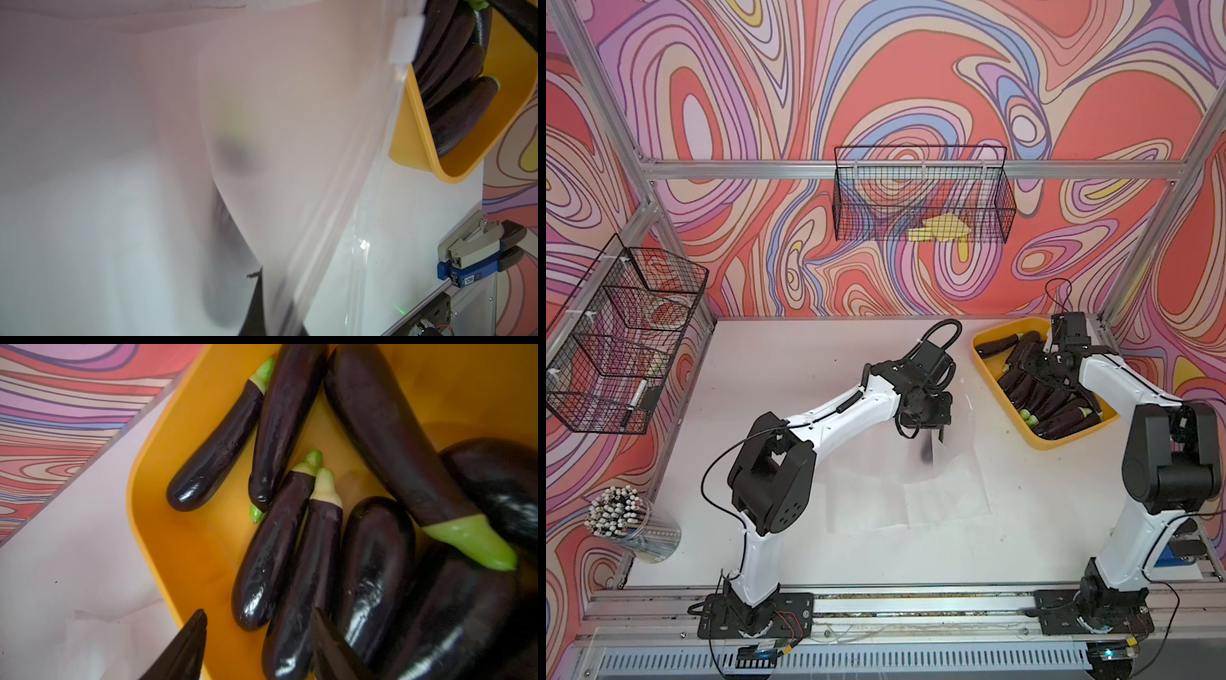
> How far do I need to slide sideways to line up with the yellow tray seen at (151, 489)? I need it in mm. Tell me briefly.
Probably 108 mm to the left.
> To aim the TCP right at the yellow tray seen at (151, 489), is that up or down in the image? Tell me briefly.
Go up to aim at the yellow tray seen at (151, 489).
> Along the line the hand is pointing, how far ahead of the fingertips does the yellow tray seen at (151, 489) lie? I need it in mm. Tell me briefly.
About 113 mm along the axis.
